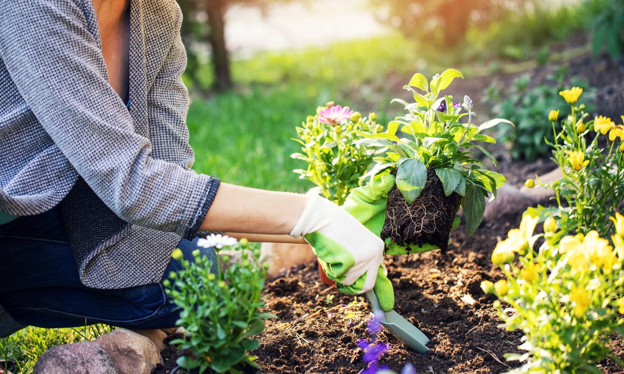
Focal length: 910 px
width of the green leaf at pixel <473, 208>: 0.1 feet
